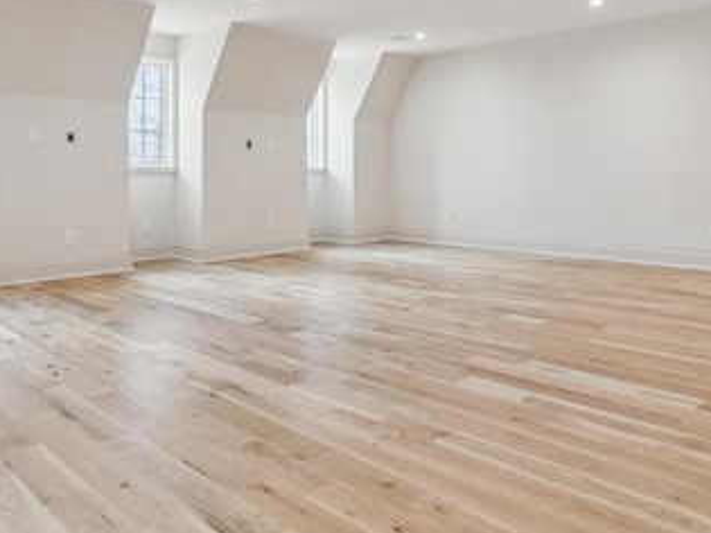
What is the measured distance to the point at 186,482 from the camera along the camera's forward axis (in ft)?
7.09

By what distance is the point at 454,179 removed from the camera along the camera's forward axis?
811 centimetres

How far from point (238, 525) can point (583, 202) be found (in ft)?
19.1

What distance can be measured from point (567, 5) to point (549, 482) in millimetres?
4928

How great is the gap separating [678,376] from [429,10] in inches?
167

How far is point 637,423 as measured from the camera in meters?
2.41

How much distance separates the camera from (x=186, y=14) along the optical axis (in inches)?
243

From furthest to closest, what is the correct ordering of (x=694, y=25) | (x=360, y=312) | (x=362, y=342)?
(x=694, y=25)
(x=360, y=312)
(x=362, y=342)

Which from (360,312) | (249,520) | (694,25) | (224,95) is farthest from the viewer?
(224,95)

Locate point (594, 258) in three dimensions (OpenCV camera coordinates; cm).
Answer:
(266, -10, 674)

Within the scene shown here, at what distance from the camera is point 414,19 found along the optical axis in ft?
20.2

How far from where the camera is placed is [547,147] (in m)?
7.01

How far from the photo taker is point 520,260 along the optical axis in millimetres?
6797

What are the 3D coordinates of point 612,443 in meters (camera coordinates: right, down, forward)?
(0.93, 0.62, 2.25)

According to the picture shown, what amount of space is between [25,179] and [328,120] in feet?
13.1

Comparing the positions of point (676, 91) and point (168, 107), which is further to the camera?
point (168, 107)

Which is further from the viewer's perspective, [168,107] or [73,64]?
[168,107]

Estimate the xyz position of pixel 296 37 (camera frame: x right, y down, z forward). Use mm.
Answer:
(-642, -2608, 6945)

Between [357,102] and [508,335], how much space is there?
210 inches

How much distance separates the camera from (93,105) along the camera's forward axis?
6.30 metres

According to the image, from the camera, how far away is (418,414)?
2617 millimetres

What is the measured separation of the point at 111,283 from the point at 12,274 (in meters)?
0.85

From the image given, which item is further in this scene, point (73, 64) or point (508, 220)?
point (508, 220)
